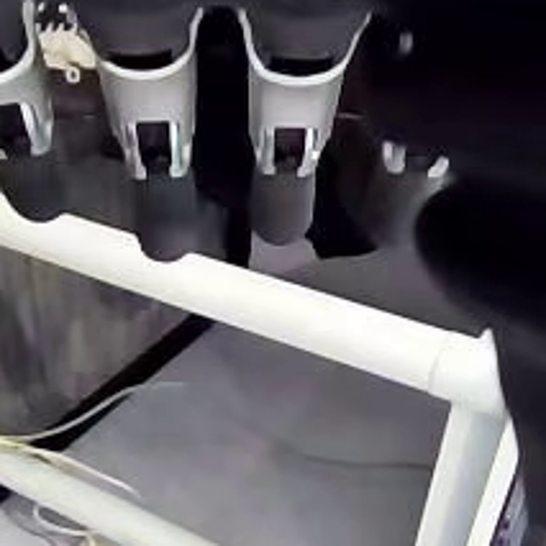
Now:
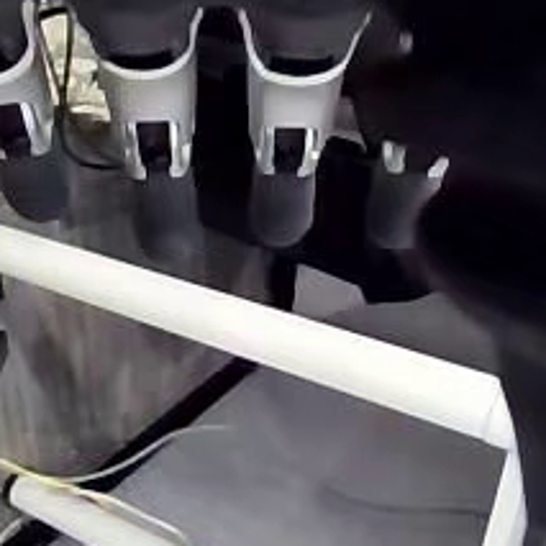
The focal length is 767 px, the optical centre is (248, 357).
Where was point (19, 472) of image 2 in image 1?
out of view
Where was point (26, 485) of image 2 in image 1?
out of view
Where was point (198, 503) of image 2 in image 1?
[153, 461]
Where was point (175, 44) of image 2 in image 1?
on the gripper
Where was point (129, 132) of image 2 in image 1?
on the gripper
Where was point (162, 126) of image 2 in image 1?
on the gripper
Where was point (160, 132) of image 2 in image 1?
on the gripper
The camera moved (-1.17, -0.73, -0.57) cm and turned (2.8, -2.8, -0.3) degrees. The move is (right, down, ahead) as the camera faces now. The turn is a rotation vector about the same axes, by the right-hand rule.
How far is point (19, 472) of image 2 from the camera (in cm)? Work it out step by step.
Match in image 1: out of view, so can't triangulate
Estimated depth ~ 102.2 cm
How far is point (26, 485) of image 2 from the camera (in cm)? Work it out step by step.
Match in image 1: out of view, so can't triangulate
Estimated depth ~ 101.2 cm
